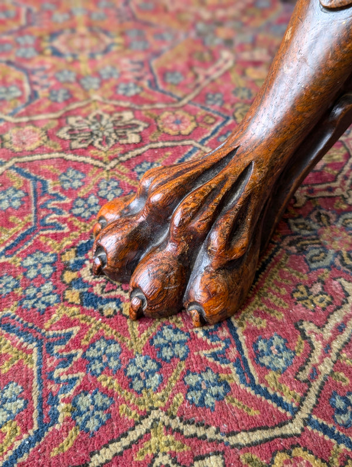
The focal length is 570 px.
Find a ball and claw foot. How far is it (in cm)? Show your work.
Location: (186, 238)
Edge pixels: (129, 294), (261, 167)
Size in the image = √((261 - 129)² + (294 - 167)²) = 183 px
Real size ≈ 10.5 cm
Distance from the camera = focal length · real size / size in the image = 570 · 10.5 / 183 = 32.7 cm
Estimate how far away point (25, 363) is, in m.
0.313
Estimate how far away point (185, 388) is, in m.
0.307
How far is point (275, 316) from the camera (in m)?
0.342
